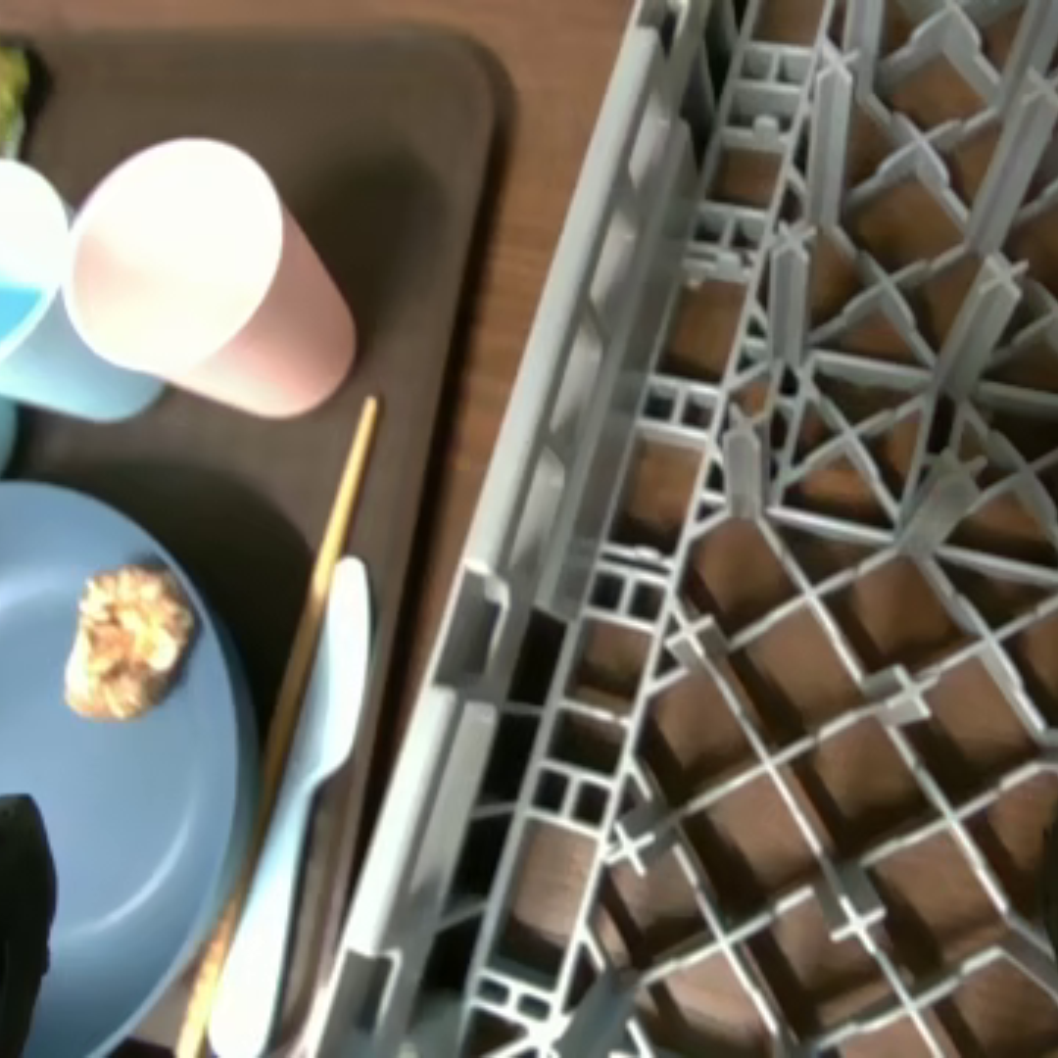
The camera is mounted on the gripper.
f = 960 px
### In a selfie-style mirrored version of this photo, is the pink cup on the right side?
Yes

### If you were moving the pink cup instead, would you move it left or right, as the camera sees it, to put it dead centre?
Right

